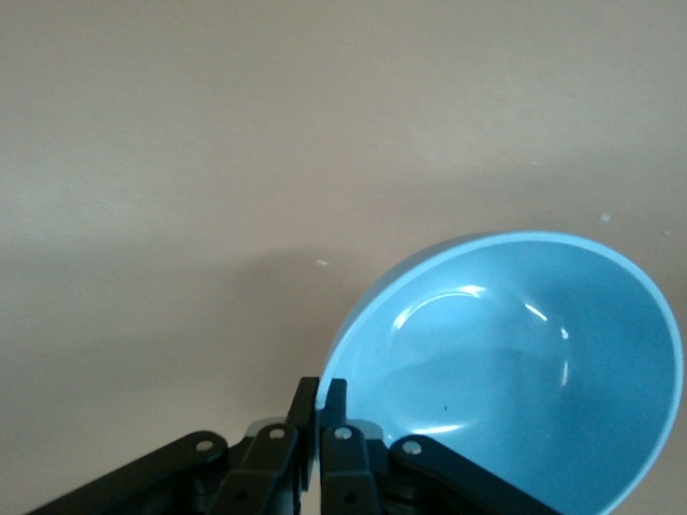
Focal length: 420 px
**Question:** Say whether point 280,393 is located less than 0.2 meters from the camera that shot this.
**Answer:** nope

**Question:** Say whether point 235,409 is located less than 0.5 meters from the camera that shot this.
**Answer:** yep

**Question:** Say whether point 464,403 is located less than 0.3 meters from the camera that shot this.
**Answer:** yep

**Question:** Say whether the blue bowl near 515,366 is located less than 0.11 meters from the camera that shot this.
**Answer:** nope

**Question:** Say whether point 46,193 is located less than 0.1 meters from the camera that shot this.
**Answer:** nope

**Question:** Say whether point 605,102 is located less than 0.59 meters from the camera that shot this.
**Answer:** yep

